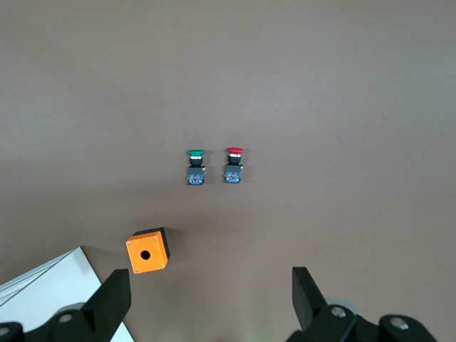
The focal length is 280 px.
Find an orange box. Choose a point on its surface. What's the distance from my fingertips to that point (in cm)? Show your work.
Where the fingertips would meet: pixel (211, 272), depth ≈ 16.4 cm
Orange box: pixel (147, 249), depth ≈ 60.9 cm
Ahead = object depth - fingertip depth = 60.9 - 16.4 = 44.5 cm
Right of the fingertips ≈ -17.0 cm
Down from the fingertips ≈ 11.1 cm
Distance = √(ahead² + right² + down²) = √(44.5² + (-17.0)² + 11.1²) = 48.9 cm
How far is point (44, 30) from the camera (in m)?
0.608
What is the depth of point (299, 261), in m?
0.681
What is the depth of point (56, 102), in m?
0.630
